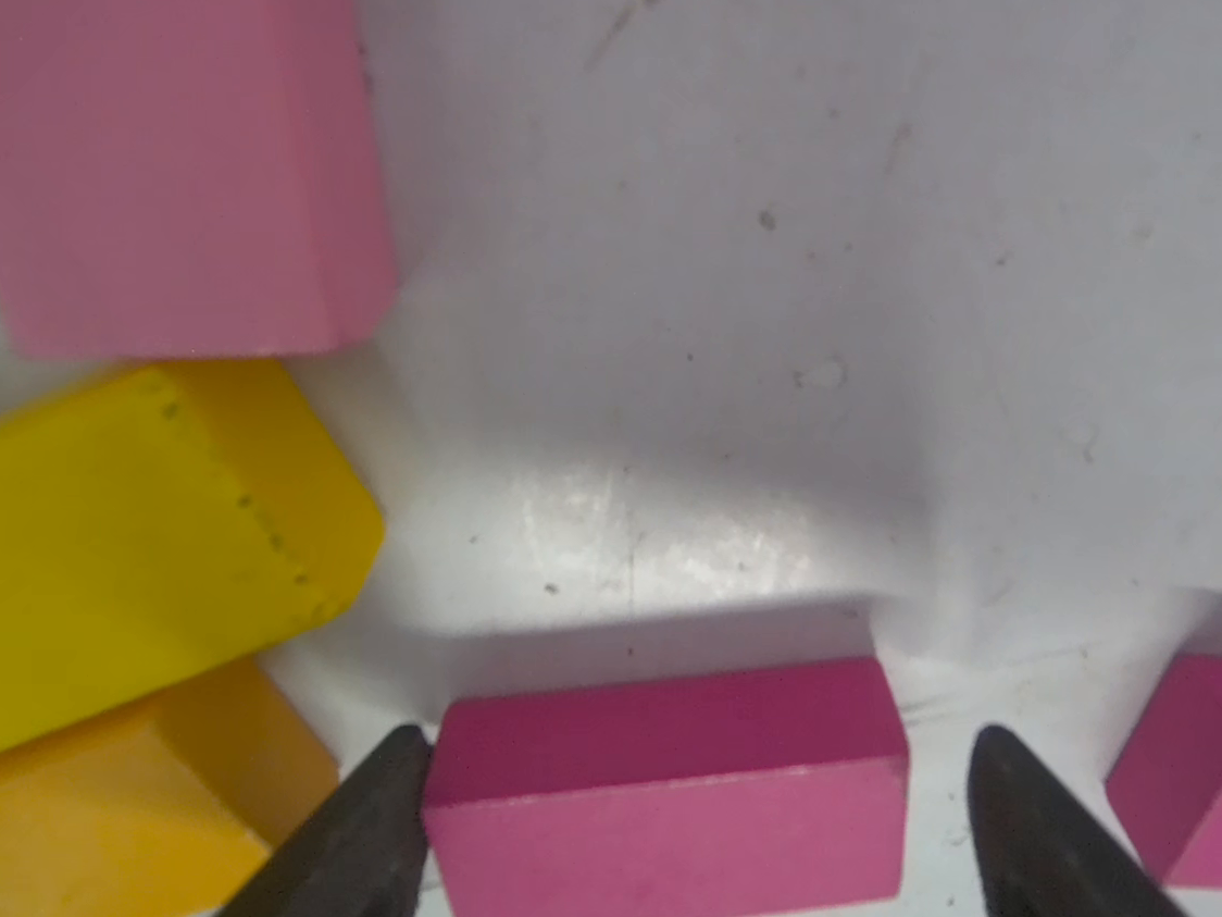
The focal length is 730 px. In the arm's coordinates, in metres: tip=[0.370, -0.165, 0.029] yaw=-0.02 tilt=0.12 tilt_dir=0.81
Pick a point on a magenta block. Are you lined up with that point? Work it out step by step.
Magenta block: pixel (664, 794)
Going straight down, the gripper lands at: (711, 767)
Error right in the picture ≈ -0.006 m
Error up in the picture ≈ 0.003 m
Picture right, in the arm's axes = (cos(yaw), sin(yaw)) = (cos(-0.02), sin(-0.02)) = (1.000, -0.020)
Picture up, in the arm's axes = (-sin(yaw), cos(yaw)) = (0.020, 1.000)
Move = error right × picture right + error up × picture up = -0.006 × (1.000, -0.020) + 0.003 × (0.020, 1.000) = (-0.006, 0.003) m
New position = tip + move = (0.370, -0.165) + (-0.006, 0.003) = (0.364, -0.162) m
Length of the move = √((-0.006)² + 0.003²) = 0.007 m
Lined up (within 0.02 m)? 0.007 < 0.02, so yes
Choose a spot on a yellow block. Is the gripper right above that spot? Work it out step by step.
Yellow block: pixel (1, 582)
Going straight down, the gripper lands at: (711, 767)
Error right in the picture ≈ -0.072 m
Error up in the picture ≈ 0.036 m
Picture right, in the arm's axes = (cos(yaw), sin(yaw)) = (cos(-0.02), sin(-0.02)) = (1.000, -0.020)
Picture up, in the arm's axes = (-sin(yaw), cos(yaw)) = (0.020, 1.000)
Move = error right × picture right + error up × picture up = -0.072 × (1.000, -0.020) + 0.036 × (0.020, 1.000) = (-0.071, 0.037) m
New position = tip + move = (0.370, -0.165) + (-0.071, 0.037) = (0.299, -0.128) m
Length of the move = √((-0.071)² + 0.037²) = 0.080 m
Lined up (within 0.02 m)? 0.080 ≥ 0.02, so no
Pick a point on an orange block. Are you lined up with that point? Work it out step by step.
Orange block: pixel (23, 849)
Going straight down, the gripper lands at: (711, 767)
Error right in the picture ≈ -0.081 m
Error up in the picture ≈ 0.000 m
Picture right, in the arm's axes = (cos(yaw), sin(yaw)) = (cos(-0.02), sin(-0.02)) = (1.000, -0.020)
Picture up, in the arm's axes = (-sin(yaw), cos(yaw)) = (0.020, 1.000)
Move = error right × picture right + error up × picture up = -0.081 × (1.000, -0.020) + 0.000 × (0.020, 1.000) = (-0.081, 0.002) m
New position = tip + move = (0.370, -0.165) + (-0.081, 0.002) = (0.289, -0.163) m
Length of the move = √((-0.081)² + 0.002²) = 0.081 m
Lined up (within 0.02 m)? 0.081 ≥ 0.02, so no
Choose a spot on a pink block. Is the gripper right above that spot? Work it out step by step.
Pink block: pixel (115, 27)
Going straight down, the gripper lands at: (711, 767)
Error right in the picture ≈ -0.045 m
Error up in the picture ≈ 0.083 m
Picture right, in the arm's axes = (cos(yaw), sin(yaw)) = (cos(-0.02), sin(-0.02)) = (1.000, -0.020)
Picture up, in the arm's axes = (-sin(yaw), cos(yaw)) = (0.020, 1.000)
Move = error right × picture right + error up × picture up = -0.045 × (1.000, -0.020) + 0.083 × (0.020, 1.000) = (-0.043, 0.084) m
New position = tip + move = (0.370, -0.165) + (-0.043, 0.084) = (0.327, -0.081) m
Length of the move = √((-0.043)² + 0.084²) = 0.094 m
Lined up (within 0.02 m)? 0.094 ≥ 0.02, so no
